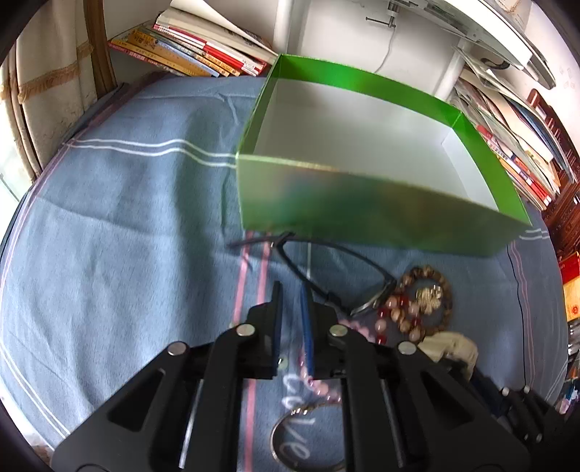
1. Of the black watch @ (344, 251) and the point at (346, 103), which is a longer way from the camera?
point at (346, 103)
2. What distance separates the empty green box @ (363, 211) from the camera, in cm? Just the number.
13.0
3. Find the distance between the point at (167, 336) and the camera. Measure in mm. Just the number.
115
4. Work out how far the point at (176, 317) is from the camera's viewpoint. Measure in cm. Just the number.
12.3
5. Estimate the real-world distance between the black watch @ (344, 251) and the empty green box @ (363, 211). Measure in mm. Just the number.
44
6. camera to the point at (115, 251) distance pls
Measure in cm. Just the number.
13.8
